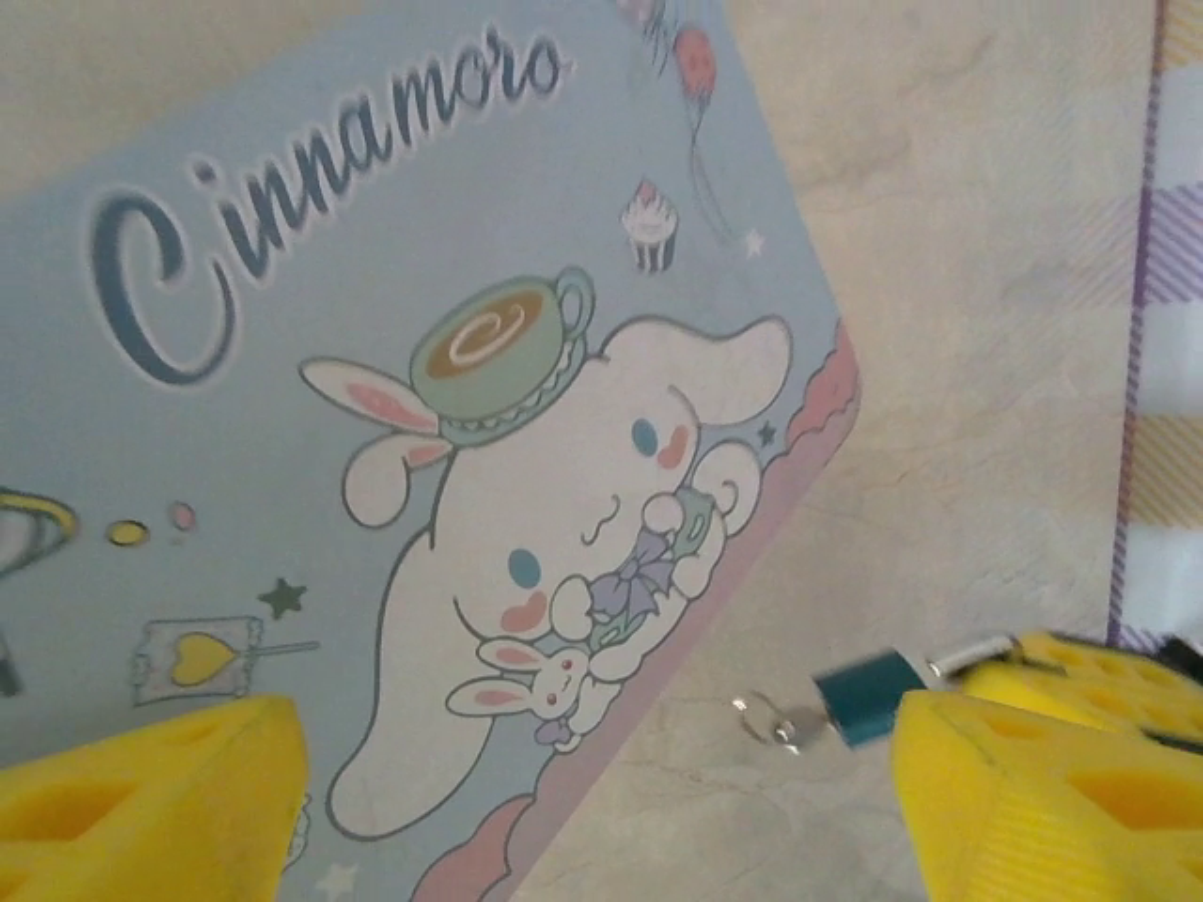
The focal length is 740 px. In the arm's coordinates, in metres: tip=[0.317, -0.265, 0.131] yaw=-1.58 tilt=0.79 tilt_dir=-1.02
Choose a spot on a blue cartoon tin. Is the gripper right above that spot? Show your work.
Blue cartoon tin: pixel (378, 376)
Where the gripper would land: (450, 657)
Gap right in the image ≈ -0.011 m
Gap up in the image ≈ 0.046 m
Image right, in the arm's axes = (cos(yaw), sin(yaw)) = (cos(-1.58), sin(-1.58)) = (-0.009, -1.000)
Image up, in the arm's axes = (-sin(yaw), cos(yaw)) = (1.000, -0.009)
Move = gap right × image right + gap up × image up = -0.011 × (-0.009, -1.000) + 0.046 × (1.000, -0.009) = (0.046, 0.011) m
Target = tip + move = (0.317, -0.265) + (0.046, 0.011) = (0.363, -0.254) m
Length of the move = √(0.046² + 0.011²) = 0.047 m
Lined up (within 0.02 m)? 0.047 ≥ 0.02, so no
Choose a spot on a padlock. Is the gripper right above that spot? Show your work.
Padlock: pixel (865, 694)
Where the gripper would land: (450, 657)
Gap right in the image ≈ 0.114 m
Gap up in the image ≈ -0.034 m
Image right, in the arm's axes = (cos(yaw), sin(yaw)) = (cos(-1.58), sin(-1.58)) = (-0.009, -1.000)
Image up, in the arm's axes = (-sin(yaw), cos(yaw)) = (1.000, -0.009)
Move = gap right × image right + gap up × image up = 0.114 × (-0.009, -1.000) + (-0.034) × (1.000, -0.009) = (-0.035, -0.114) m
Target = tip + move = (0.317, -0.265) + (-0.035, -0.114) = (0.282, -0.379) m
Length of the move = √((-0.035)² + (-0.114)²) = 0.119 m
Lined up (within 0.02 m)? 0.119 ≥ 0.02, so no
